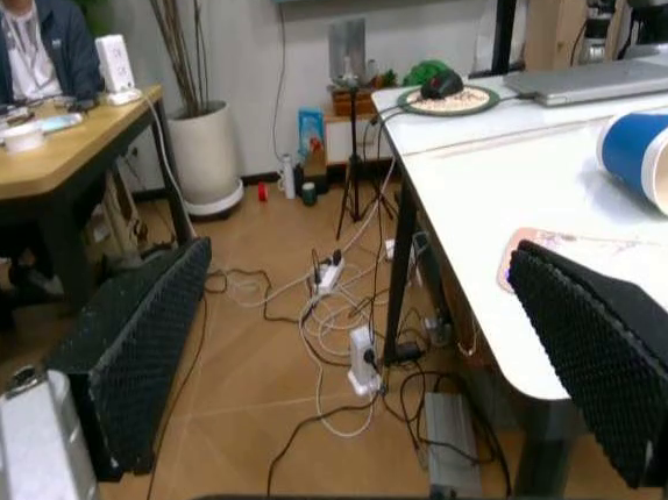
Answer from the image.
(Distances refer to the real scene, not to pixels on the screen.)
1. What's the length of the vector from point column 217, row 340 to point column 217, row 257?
0.55 metres
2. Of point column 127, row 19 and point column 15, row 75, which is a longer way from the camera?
point column 127, row 19
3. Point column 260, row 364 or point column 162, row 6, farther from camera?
point column 162, row 6
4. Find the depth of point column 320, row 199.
2.46 metres
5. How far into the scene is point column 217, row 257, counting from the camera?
2.05 metres
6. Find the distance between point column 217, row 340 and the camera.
1.58 metres
